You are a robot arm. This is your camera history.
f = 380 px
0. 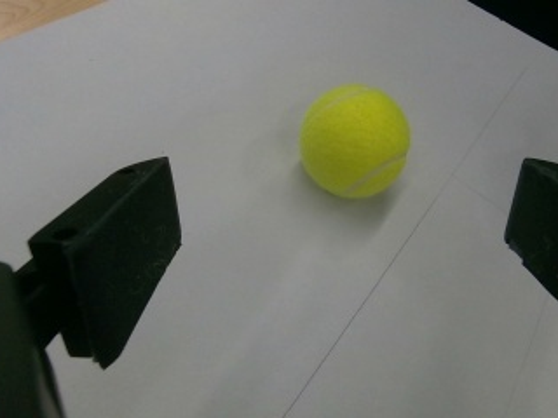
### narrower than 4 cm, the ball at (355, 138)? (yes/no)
No

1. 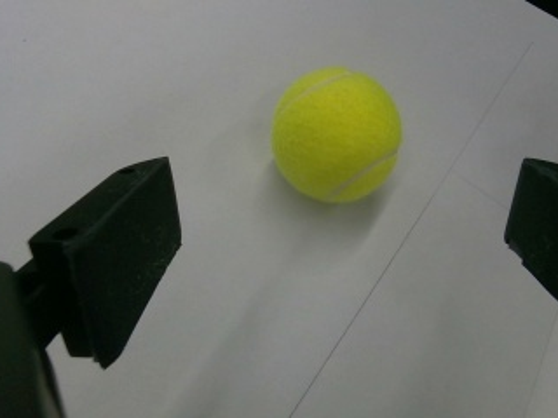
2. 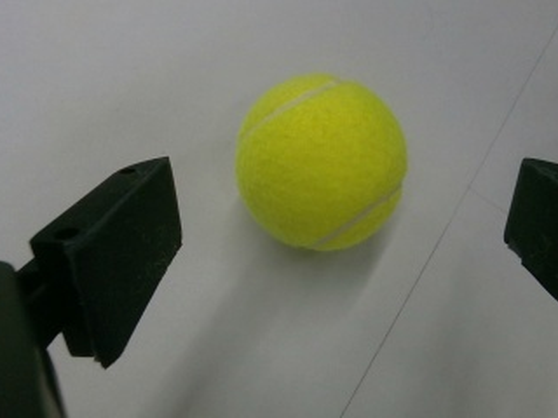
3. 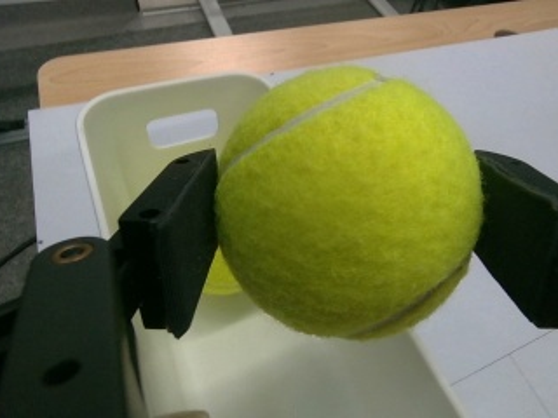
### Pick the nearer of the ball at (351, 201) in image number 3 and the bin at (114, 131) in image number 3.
The ball is nearer the lens.

